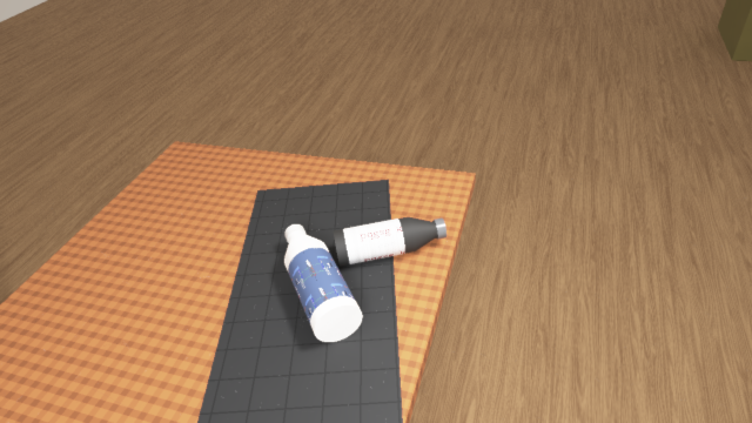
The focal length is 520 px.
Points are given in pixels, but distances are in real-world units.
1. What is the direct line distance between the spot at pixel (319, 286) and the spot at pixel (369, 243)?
11.1 cm
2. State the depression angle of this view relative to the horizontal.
40 deg
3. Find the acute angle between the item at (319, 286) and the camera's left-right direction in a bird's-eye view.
66 deg
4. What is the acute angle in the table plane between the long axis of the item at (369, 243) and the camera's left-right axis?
10 deg
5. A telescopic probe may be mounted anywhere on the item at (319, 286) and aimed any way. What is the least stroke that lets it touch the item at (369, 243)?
0.8 cm
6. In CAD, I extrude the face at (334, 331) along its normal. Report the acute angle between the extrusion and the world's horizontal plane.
0 deg
